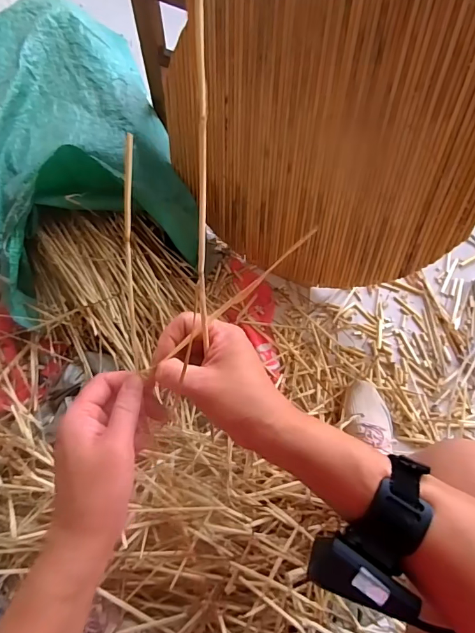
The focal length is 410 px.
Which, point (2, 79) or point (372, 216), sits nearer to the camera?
point (372, 216)

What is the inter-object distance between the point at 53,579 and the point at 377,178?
2.150 ft

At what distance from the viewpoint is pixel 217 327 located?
12.82 inches

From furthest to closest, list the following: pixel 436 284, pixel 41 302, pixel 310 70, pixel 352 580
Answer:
pixel 436 284 > pixel 41 302 > pixel 310 70 > pixel 352 580

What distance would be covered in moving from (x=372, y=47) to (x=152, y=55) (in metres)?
0.448

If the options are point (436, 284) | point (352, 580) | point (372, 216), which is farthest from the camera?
point (436, 284)

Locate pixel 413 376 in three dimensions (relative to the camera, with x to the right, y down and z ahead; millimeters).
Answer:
(358, 117, 841)

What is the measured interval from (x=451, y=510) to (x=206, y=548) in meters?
0.433

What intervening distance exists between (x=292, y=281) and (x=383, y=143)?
359 millimetres

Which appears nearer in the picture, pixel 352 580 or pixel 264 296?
pixel 352 580

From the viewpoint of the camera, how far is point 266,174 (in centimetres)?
73.9

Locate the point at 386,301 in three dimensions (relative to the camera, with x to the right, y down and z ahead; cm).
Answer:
(32.8, -3.7, 89.6)

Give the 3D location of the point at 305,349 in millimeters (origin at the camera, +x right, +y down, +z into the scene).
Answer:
(140, 64, 851)

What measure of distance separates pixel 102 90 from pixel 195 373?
0.834m

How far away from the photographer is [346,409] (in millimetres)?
771

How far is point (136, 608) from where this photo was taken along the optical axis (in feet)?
2.070

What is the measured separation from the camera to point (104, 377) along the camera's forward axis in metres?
0.330

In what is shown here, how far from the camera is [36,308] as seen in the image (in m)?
0.817

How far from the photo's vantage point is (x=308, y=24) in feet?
1.780

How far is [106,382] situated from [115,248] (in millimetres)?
511

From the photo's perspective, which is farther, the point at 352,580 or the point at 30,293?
the point at 30,293

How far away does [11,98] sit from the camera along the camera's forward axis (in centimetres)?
84.2

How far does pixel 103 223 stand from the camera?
0.803 metres
